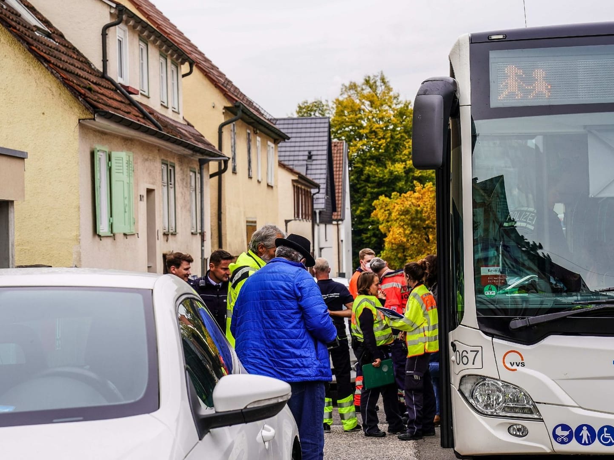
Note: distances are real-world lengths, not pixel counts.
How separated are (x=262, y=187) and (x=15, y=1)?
59.7 ft

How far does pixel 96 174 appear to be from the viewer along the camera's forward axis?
647 inches

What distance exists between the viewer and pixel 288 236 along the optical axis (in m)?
6.80

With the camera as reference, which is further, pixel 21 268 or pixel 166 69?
pixel 166 69

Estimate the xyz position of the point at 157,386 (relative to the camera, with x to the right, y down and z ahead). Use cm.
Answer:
(-49, 52, 321)

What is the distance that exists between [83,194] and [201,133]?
13.6 meters

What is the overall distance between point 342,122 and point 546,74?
58.3 meters

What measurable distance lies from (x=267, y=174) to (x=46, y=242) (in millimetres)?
21571

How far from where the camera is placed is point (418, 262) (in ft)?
30.7

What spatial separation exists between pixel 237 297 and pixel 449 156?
5.58ft

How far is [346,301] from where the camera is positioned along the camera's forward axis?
1077 cm

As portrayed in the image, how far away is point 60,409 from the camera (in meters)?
3.11

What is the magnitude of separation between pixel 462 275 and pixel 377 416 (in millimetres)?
5036

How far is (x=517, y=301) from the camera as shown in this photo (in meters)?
5.54

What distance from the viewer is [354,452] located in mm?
8893

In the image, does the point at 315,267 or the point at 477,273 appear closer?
the point at 477,273

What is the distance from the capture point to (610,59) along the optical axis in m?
5.87

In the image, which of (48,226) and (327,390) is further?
(48,226)

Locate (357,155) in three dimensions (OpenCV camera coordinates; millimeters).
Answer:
(3424, -5027, 65022)

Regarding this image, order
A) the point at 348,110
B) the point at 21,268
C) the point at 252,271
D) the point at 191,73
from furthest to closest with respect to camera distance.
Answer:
the point at 348,110
the point at 191,73
the point at 252,271
the point at 21,268

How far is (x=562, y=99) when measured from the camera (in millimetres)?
5850

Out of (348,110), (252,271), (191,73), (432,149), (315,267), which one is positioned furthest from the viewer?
(348,110)

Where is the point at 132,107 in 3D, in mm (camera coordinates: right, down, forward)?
(-3461, -2428, 19299)
